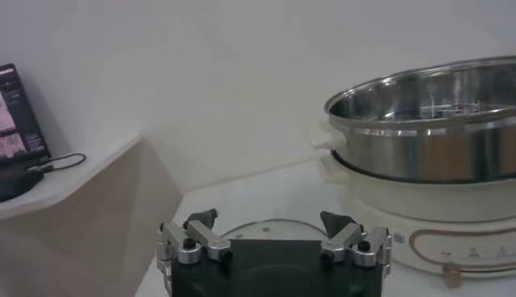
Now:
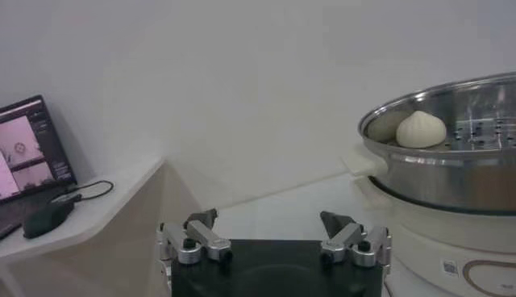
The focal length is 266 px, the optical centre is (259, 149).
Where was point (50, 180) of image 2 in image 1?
[22, 152]
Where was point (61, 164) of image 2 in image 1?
[34, 136]
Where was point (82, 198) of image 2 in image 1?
[53, 168]
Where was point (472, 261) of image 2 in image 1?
[417, 231]
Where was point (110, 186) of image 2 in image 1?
[83, 157]
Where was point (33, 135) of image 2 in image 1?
[4, 105]
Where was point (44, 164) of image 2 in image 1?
[16, 135]
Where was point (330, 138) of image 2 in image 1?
[307, 123]
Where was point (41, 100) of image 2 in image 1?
[13, 69]
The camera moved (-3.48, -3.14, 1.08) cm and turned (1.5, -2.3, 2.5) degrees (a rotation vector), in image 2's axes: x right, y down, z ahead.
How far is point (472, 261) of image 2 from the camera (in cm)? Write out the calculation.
In image 1: (417, 231)
Lens distortion: small
Without the rotation = (417, 231) rotated by (-1.5, 2.3, -2.5) degrees = (437, 233)
Disparity in x = 437 - 472 = -35 px
Pixels from centre = 437 - 259 = 178 px
Depth = (focal length · move right - pixels from centre · move ahead) / disparity = (266 · (-3.48) - 178 · 1.08) / (-35) = (-925.68 - 192.24) / (-35) = -1117.92 / (-35) = 31.9 cm
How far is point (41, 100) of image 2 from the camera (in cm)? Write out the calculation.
In image 1: (13, 69)
Lens distortion: small
Without the rotation = (13, 69) rotated by (-1.5, 2.3, -2.5) degrees = (31, 89)
Disparity in y = 89 - 100 = -11 px
Pixels from centre = 89 - 149 = -60 px
Depth = (focal length · move down - pixels from centre · move ahead) / disparity = (266 · (-3.14) - (-60) · 1.08) / (-11) = (-835.24 - (-64.8)) / (-11) = -770.44 / (-11) = 70.0 cm
